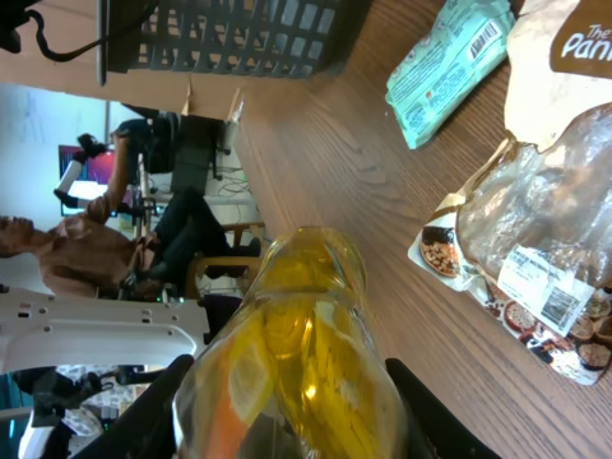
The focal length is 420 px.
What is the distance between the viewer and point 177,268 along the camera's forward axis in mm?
1964

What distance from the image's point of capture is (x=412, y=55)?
0.369m

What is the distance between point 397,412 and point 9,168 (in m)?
4.762

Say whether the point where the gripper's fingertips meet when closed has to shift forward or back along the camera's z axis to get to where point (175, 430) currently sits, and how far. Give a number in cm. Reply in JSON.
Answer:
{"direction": "back", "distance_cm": 2.2}

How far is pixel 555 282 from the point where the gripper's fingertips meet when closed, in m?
0.206

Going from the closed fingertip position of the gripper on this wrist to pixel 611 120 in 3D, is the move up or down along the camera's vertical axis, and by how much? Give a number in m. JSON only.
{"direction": "up", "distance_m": 0.092}

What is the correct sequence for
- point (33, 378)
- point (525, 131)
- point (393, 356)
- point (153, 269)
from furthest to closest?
point (153, 269), point (33, 378), point (393, 356), point (525, 131)

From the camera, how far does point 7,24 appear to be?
0.221 metres

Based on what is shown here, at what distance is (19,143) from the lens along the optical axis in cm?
395.1

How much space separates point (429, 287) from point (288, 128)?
0.398 meters

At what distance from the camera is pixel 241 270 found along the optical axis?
6.820 feet

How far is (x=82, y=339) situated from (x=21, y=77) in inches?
21.15

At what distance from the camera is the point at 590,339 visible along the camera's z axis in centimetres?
23.7

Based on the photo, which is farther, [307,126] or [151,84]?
[151,84]

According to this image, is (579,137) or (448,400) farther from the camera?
(448,400)

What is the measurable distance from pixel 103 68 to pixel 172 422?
1.365 feet

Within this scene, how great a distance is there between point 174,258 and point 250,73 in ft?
5.278

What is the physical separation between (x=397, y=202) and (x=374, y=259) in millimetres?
71

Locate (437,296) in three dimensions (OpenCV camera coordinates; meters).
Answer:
(0.117, 0.059, 0.369)

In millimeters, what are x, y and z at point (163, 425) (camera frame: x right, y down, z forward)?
(-24, 33, 69)

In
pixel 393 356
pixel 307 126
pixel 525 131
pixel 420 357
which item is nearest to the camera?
pixel 525 131

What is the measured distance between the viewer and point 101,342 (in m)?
0.394

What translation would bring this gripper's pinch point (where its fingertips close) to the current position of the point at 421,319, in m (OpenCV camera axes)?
(0.109, 0.049, 0.291)

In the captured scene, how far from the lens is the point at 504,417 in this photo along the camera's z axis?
304 millimetres

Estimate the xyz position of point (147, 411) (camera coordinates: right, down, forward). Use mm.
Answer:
(-26, 30, 67)

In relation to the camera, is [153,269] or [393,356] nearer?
[393,356]

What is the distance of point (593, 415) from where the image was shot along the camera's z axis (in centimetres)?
24.9
